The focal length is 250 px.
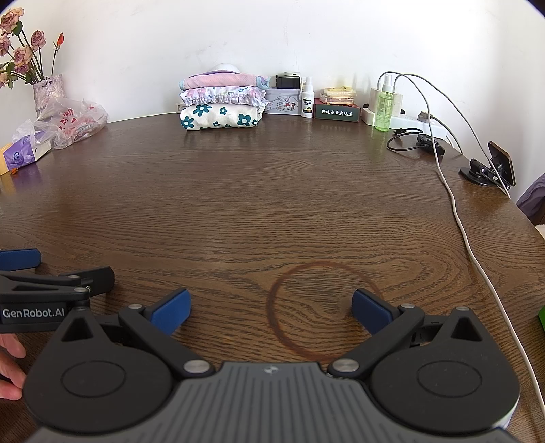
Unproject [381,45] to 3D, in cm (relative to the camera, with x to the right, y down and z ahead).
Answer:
(27.8, -47.9, 47.7)

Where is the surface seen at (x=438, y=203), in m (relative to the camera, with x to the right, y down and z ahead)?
(0.198, -0.035, 0.258)

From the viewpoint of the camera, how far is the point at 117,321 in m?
0.077

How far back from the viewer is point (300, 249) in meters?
0.201

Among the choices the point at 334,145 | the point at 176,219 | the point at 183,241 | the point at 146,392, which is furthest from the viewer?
the point at 334,145

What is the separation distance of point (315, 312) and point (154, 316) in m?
0.099

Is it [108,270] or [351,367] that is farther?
[108,270]

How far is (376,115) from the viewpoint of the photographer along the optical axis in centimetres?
49.6

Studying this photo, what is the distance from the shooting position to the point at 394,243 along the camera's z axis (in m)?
0.204

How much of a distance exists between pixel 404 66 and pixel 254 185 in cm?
57.3

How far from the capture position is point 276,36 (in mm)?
507

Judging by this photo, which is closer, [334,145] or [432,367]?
[432,367]

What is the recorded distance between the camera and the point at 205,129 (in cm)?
47.2

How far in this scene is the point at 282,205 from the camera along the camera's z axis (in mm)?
251

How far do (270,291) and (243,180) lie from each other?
6.41 inches

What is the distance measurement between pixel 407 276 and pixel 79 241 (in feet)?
1.005

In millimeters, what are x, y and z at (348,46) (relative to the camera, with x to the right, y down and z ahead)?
(191, -471, 497)

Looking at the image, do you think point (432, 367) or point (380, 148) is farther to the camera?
point (380, 148)

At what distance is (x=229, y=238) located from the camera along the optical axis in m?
0.213

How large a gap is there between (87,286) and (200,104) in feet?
1.398

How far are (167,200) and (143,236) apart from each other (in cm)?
6.2

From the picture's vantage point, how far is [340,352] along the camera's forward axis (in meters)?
0.131

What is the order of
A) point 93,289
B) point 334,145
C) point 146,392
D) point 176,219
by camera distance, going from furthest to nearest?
point 334,145, point 176,219, point 93,289, point 146,392
